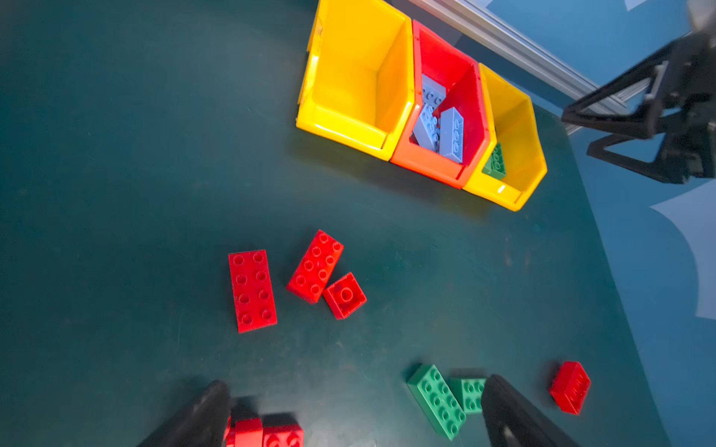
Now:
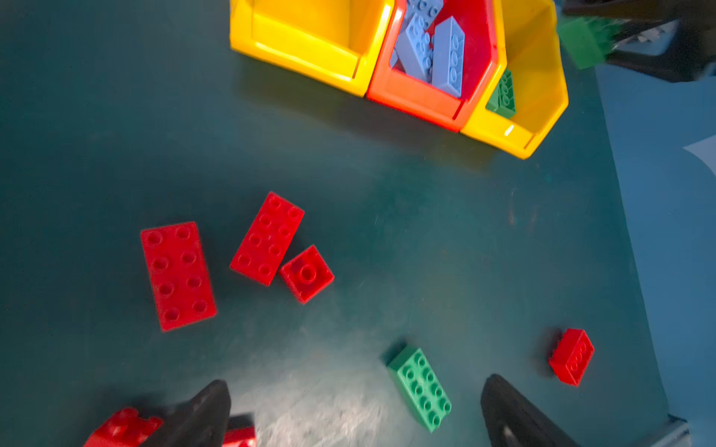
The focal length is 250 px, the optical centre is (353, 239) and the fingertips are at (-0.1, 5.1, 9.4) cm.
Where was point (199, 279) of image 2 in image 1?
[267, 293]
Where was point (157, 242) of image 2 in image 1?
[240, 263]
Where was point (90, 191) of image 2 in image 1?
[191, 223]
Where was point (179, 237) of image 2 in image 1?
[256, 260]
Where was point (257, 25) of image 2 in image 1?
[316, 112]
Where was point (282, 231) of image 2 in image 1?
[327, 260]
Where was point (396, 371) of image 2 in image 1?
[415, 385]
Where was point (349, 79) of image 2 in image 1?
[378, 149]
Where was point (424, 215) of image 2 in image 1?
[435, 254]
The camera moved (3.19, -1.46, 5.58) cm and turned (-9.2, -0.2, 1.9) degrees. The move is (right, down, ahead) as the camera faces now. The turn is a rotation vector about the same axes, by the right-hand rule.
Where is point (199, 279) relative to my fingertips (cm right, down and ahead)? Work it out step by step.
In image 1: (267, 293)
Lens distortion: small
Without the rotation = (267, 293) rotated by (9.2, 0.2, -1.9) degrees = (271, 255)
Parallax in x = 271 - 199 = 72 px
Pixels from centre = 271 - 353 = -82 px
Depth = (focal length * move right - pixels from centre * move ahead) / parallax = (250 * 3.19 - (-82) * 5.58) / 72 = (797.5 - (-457.56)) / 72 = 1255.06 / 72 = 17.4 cm
Right of the camera: about -10.7 cm
Down from the camera: about 2.6 cm
Offset = (right, down, depth) - fingertips = (-10.7, 2.6, 17.4) - (-0.1, 5.1, 9.4) = (-10.6, -2.5, 8.0) cm
If I closed now, would that point be between the fingertips? no
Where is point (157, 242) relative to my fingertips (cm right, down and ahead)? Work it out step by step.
In image 1: (240, 263)
Lens distortion: small
Without the rotation = (240, 263) rotated by (9.2, 0.2, -1.9) degrees = (242, 226)
Parallax in x = 242 - 157 = 85 px
Pixels from centre = 242 - 353 = -111 px
Depth = (focal length * move right - pixels from centre * move ahead) / parallax = (250 * 3.19 - (-111) * 5.58) / 85 = (797.5 - (-619.38)) / 85 = 1416.88 / 85 = 16.7 cm
Right of the camera = (x - centre x) * depth / focal length = (157 - 353) * 16.7 / 250 = -13.1 cm
Down from the camera = (y - centre y) * depth / focal length = (242 - 239) * 16.7 / 250 = 0.2 cm
Offset = (right, down, depth) - fingertips = (-13.1, 0.2, 16.7) - (-0.1, 5.1, 9.4) = (-13.0, -4.9, 7.3) cm
If I closed now, would that point be between the fingertips? no
